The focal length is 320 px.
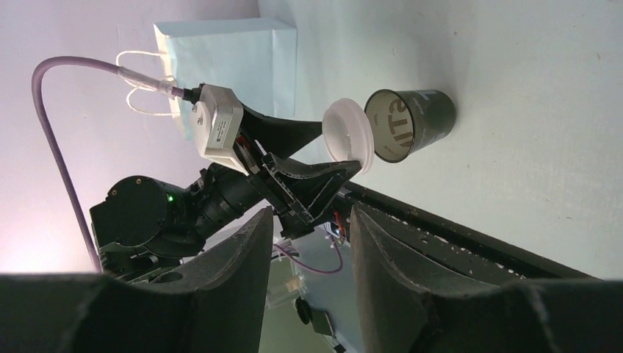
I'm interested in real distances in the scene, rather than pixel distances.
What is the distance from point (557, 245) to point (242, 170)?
0.338 meters

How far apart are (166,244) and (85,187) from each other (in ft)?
2.067

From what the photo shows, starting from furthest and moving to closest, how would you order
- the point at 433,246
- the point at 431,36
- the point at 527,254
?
the point at 433,246 → the point at 431,36 → the point at 527,254

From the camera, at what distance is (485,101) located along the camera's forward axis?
362mm

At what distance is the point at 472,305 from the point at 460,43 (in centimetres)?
39.9

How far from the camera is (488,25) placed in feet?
1.103

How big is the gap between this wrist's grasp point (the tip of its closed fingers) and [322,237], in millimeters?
705

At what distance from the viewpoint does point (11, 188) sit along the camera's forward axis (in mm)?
693

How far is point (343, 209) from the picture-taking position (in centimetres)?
68.9

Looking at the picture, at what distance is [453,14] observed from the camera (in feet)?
1.200

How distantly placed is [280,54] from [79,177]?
55.5cm

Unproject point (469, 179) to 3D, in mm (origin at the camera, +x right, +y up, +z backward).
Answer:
(201, -3, -409)

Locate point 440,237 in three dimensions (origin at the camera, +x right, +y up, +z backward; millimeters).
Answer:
(191, -93, -479)

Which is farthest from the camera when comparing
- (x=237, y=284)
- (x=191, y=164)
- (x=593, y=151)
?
(x=191, y=164)

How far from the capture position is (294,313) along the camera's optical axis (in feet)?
3.921

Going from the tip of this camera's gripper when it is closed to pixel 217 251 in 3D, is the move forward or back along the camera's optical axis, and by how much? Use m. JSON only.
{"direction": "back", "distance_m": 0.057}

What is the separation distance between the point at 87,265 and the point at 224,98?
31.93 inches

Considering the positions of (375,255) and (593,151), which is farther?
(593,151)

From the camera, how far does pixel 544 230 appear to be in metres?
0.343

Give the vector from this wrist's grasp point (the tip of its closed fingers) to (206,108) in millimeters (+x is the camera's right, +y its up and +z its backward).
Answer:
(-84, 71, -100)

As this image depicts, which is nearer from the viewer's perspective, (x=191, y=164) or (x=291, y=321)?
(x=191, y=164)

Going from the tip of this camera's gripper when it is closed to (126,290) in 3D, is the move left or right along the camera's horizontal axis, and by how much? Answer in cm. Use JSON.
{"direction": "left", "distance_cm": 2.1}

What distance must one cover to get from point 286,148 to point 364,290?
29.4 cm

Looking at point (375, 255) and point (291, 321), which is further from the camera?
point (291, 321)

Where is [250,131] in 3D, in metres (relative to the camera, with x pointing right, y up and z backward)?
(-0.070, 0.050, -0.349)

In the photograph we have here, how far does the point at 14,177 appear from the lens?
690 mm

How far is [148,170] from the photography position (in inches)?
32.15
